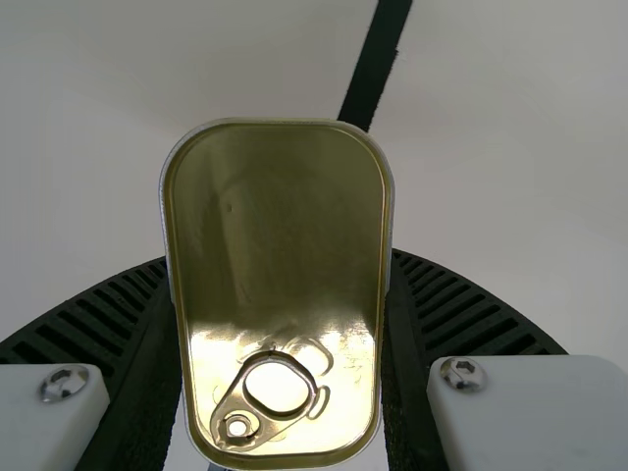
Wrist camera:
Q: Which of these is closer to the viewer: the spot at (583, 167) or the spot at (90, 99)?
A. the spot at (90, 99)
B. the spot at (583, 167)
A: A. the spot at (90, 99)
Q: how far is the spot at (111, 410) from the spot at (90, 99) in real life
A. 7in
B. 15in
A: A. 7in
Q: Estimate how far from the lens the spot at (376, 385) is. Round it.
A: 4in.
Q: How far does the spot at (528, 338) lie from the point of view of this shot?
A. 3in
B. 8in
C. 13in
D. 5in
A: A. 3in
Q: Which is closer: the spot at (555, 80), the spot at (111, 410)?
A. the spot at (555, 80)
B. the spot at (111, 410)
A: B. the spot at (111, 410)
Q: How far is the spot at (523, 53) from me, looking through this camera?
A. 9in
B. 5in
C. 16in
A: A. 9in
